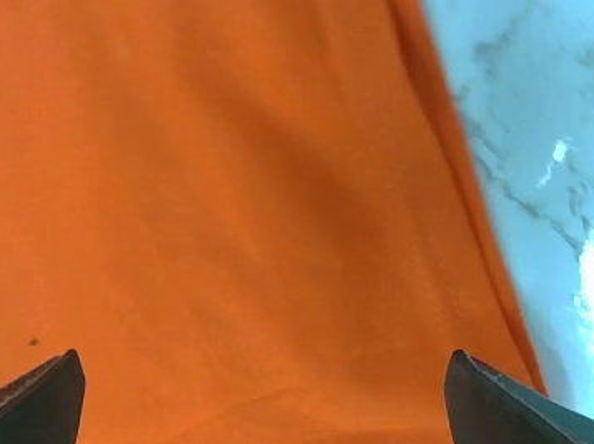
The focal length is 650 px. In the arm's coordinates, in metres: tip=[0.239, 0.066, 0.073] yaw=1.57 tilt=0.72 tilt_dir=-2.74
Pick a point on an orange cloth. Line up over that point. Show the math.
Orange cloth: pixel (127, 122)
Going straight down, the gripper lands at: (324, 310)
Gap right in the image ≈ -0.066 m
Gap up in the image ≈ 0.058 m
Image right, in the arm's axes = (cos(yaw), sin(yaw)) = (cos(1.57), sin(1.57)) = (0.001, 1.000)
Image up, in the arm's axes = (-sin(yaw), cos(yaw)) = (-1.000, 0.001)
Move = gap right · image right + gap up · image up = -0.066 · (0.001, 1.000) + 0.058 · (-1.000, 0.001) = (-0.058, -0.066) m
Target = tip + move = (0.239, 0.066) + (-0.058, -0.066) = (0.181, 0.000) m
Length of the move = √((-0.058)² + (-0.066)²) = 0.088 m
Lined up to begin with (within 0.02 m)? 0.088 ≥ 0.02, so no
